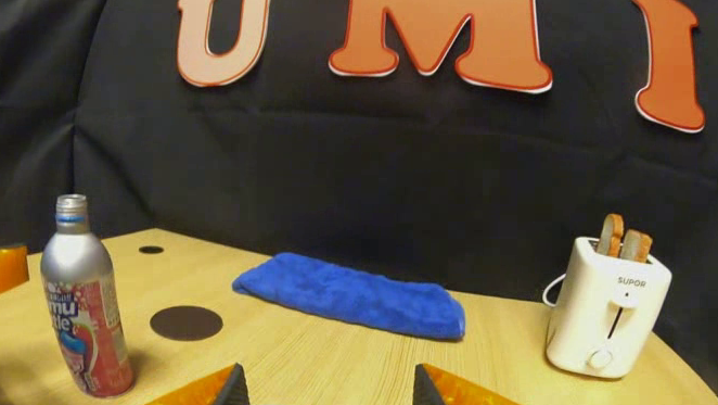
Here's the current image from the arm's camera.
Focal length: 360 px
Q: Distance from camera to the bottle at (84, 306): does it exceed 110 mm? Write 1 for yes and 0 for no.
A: 1
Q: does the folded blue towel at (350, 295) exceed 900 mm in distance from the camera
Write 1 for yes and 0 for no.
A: 0
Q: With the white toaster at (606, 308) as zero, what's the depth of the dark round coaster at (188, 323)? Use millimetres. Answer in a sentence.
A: Seen from the camera, the dark round coaster at (188, 323) lies further off than the white toaster at (606, 308) by about 94 mm.
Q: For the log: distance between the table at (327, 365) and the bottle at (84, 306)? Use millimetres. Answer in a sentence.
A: The estimated distance from the bottle at (84, 306) to the table at (327, 365) is 249 mm.
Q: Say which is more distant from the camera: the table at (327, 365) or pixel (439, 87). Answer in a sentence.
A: Of the table at (327, 365) and pixel (439, 87), the one farther from the camera is pixel (439, 87).
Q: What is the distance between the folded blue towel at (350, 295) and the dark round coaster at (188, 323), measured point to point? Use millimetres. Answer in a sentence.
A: A straight line from the folded blue towel at (350, 295) to the dark round coaster at (188, 323) would be 234 mm long.
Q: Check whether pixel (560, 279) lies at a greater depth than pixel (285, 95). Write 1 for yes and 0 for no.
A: 0
